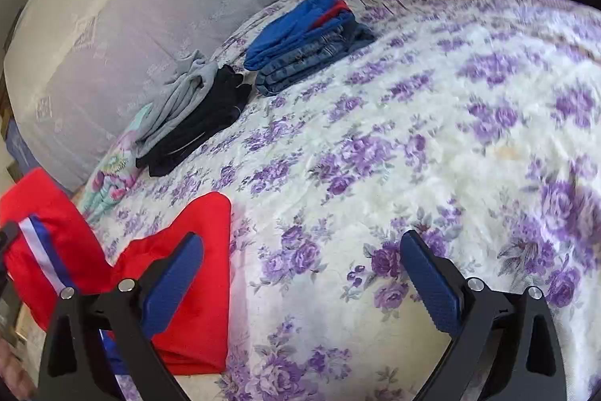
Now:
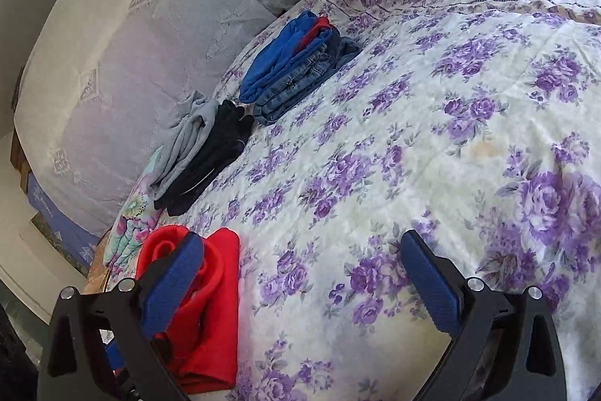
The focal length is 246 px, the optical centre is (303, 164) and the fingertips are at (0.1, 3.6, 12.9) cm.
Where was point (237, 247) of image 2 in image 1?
[230, 214]
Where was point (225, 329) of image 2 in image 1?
[214, 306]
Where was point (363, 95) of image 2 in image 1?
[380, 82]
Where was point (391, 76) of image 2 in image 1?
[412, 69]
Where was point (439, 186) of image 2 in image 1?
[464, 178]
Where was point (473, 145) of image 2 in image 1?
[497, 147]
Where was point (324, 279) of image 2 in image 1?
[340, 259]
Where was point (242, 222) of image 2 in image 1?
[238, 190]
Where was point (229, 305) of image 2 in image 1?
[220, 279]
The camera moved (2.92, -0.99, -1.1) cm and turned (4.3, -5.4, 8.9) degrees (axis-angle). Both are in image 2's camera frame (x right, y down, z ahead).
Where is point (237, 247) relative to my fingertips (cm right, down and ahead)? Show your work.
Same point in image 1: (230, 214)
Lens distortion: too large to triangulate
Depth ≈ 21.6 cm
Right of the camera ≈ -6.1 cm
Down from the camera ≈ 7.8 cm
Offset = (right, down, depth) − fingertips = (-6.1, 7.8, 21.6) − (0.1, 3.6, 12.9) = (-6.2, 4.2, 8.7) cm
Would the fingertips close on that exact spot? no
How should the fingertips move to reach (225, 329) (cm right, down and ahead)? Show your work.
Same point in image 1: (214, 306)
Lens distortion: too large to triangulate
Depth ≈ 13.4 cm
Right of the camera ≈ -5.3 cm
Down from the camera ≈ 11.3 cm
Offset = (right, down, depth) − fingertips = (-5.3, 11.3, 13.4) − (0.1, 3.6, 12.9) = (-5.4, 7.7, 0.5) cm
Would the fingertips close on that exact spot? no
